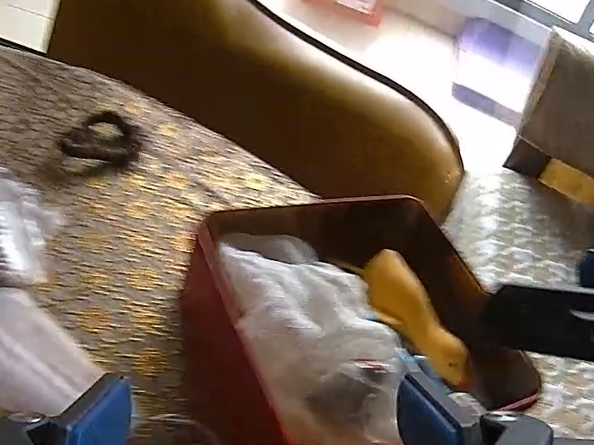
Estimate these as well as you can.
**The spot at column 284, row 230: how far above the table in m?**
Approx. 0.044 metres.

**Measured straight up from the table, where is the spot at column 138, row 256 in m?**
Approx. 0.000 metres.

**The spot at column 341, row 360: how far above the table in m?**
Approx. 0.065 metres.

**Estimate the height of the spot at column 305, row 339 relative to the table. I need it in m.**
Approx. 0.066 metres.

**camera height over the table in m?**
Approx. 0.315 metres.

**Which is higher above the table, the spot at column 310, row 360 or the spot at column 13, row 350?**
The spot at column 310, row 360.

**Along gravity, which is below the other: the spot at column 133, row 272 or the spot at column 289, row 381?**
The spot at column 133, row 272.

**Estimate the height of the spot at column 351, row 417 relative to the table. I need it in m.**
Approx. 0.052 metres.

